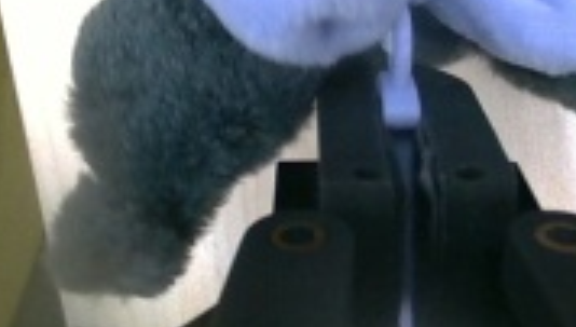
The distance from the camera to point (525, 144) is 6in.
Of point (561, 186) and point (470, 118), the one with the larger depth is point (561, 186).
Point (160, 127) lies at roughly 4in from the camera.
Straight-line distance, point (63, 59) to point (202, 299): 3in.
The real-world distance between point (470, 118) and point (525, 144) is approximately 3in.
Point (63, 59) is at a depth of 7in.
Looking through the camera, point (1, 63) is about 10in away.
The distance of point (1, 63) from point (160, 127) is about 7in.
